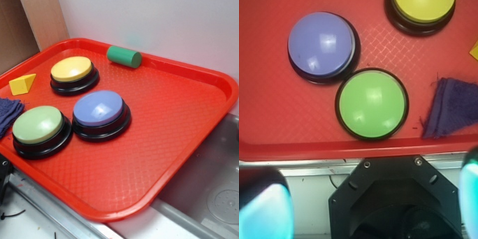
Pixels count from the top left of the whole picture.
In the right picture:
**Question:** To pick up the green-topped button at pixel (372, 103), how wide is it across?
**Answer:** 7.7 centimeters

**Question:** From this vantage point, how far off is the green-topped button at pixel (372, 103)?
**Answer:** 24.6 centimeters

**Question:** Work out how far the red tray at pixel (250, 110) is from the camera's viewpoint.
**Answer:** 27.7 centimeters

